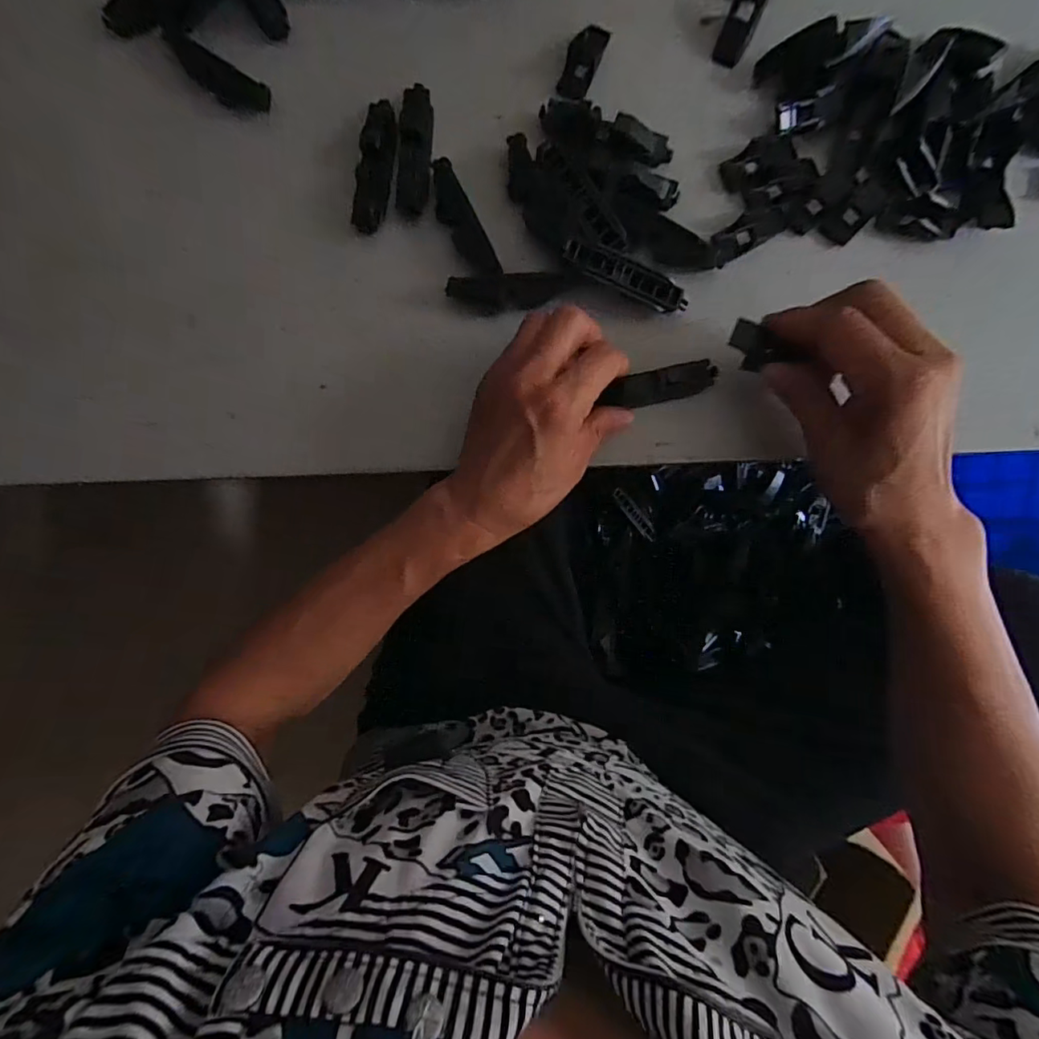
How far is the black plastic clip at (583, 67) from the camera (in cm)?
31.8
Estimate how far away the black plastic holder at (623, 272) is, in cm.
30.3
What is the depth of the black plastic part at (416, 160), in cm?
32.4
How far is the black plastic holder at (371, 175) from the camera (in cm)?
32.6
